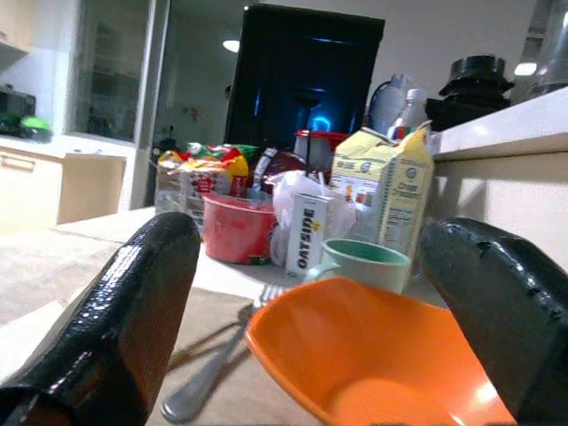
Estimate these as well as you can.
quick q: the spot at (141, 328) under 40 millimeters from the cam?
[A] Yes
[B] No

[B] No

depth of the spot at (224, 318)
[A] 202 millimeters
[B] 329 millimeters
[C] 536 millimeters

[B] 329 millimeters

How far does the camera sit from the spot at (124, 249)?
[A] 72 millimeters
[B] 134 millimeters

[A] 72 millimeters

